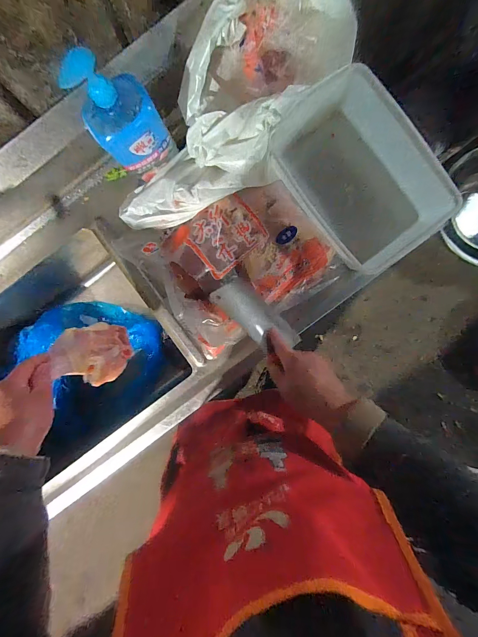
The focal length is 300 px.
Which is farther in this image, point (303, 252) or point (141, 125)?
point (303, 252)

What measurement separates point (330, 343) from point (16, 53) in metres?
1.421

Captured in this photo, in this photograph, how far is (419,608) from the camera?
176mm

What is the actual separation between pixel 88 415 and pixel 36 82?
0.796 meters

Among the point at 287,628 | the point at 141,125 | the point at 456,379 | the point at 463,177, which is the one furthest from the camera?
the point at 456,379

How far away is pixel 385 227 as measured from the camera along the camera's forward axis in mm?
677

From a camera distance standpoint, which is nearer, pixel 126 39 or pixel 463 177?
pixel 126 39

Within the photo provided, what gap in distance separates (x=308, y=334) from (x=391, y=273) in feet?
1.973

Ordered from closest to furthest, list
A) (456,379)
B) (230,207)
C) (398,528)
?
(398,528)
(230,207)
(456,379)

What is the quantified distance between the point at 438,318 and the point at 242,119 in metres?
1.438

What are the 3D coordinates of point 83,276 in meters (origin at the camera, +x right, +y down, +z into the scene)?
(-0.469, -0.128, 0.892)

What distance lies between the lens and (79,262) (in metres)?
0.874

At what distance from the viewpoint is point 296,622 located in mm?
189

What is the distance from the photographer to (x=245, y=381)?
0.659 metres

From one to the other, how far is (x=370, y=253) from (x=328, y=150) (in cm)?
25.1

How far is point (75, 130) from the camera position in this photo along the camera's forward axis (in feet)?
1.903

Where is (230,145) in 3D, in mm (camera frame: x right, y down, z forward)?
(-14, -307, 524)

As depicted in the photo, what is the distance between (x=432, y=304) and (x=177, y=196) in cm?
146.1

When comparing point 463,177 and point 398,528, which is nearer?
point 398,528

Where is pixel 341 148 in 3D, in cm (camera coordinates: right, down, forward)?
(22.7, -37.5, 65.3)

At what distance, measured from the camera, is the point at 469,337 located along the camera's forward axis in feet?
4.883

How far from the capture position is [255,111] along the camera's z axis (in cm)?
51.4

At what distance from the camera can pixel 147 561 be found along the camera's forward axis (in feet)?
0.859
